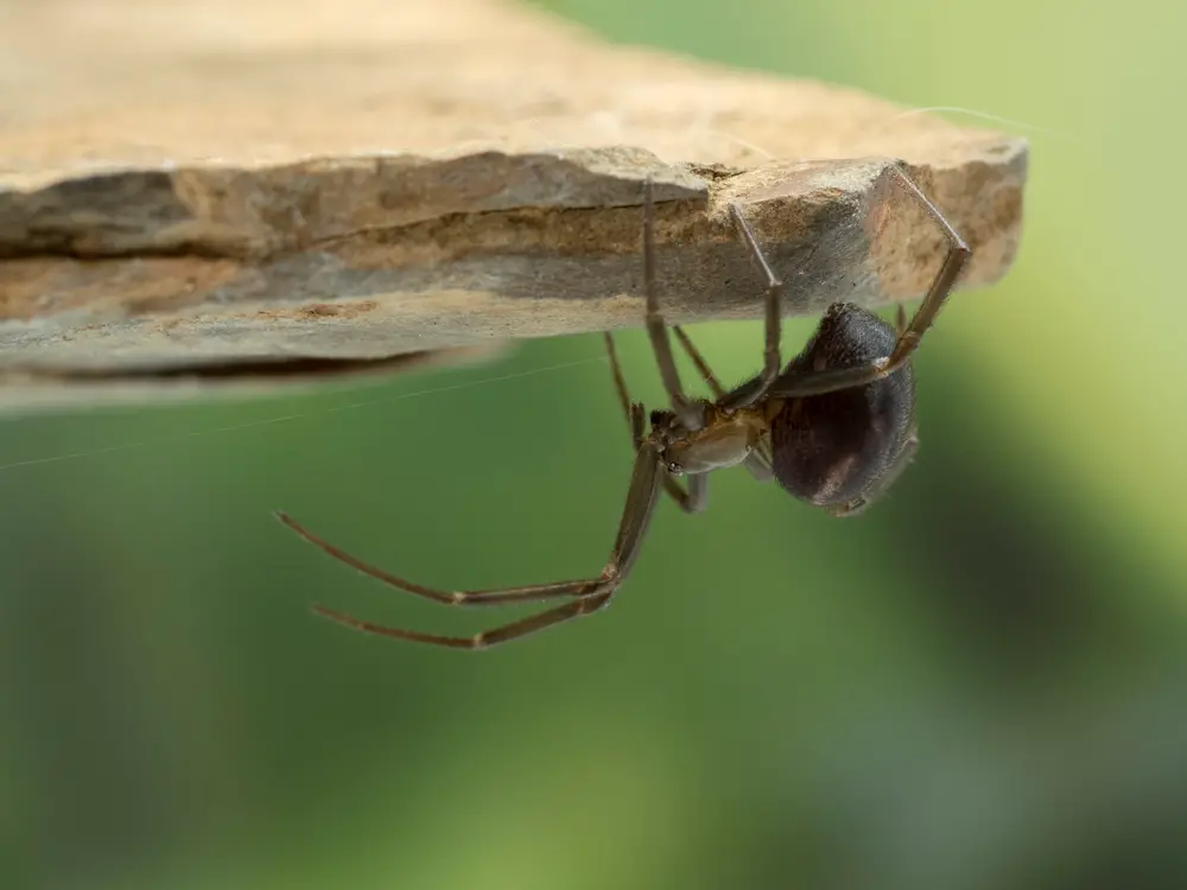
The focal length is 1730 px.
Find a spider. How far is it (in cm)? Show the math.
Position in the image: (746, 426)
Endpoints: (361, 630), (969, 255)
Apparent span = sqrt((969 - 361)**2 + (630 - 255)**2) = 714 px
Actual span ~ 2.6 cm
Depth = focal length * actual span / apparent span = 1730 * 2.6 / 714 = 6.3 cm
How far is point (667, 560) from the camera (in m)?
0.09
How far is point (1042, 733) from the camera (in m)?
0.09
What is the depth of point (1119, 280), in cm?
8.4
